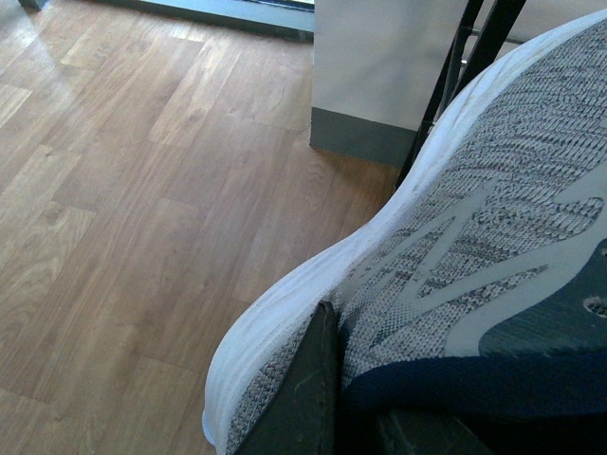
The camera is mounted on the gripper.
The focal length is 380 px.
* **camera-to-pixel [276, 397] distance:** 65 mm
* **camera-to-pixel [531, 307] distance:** 64 mm
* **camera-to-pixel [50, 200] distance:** 789 mm
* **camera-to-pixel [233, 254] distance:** 733 mm
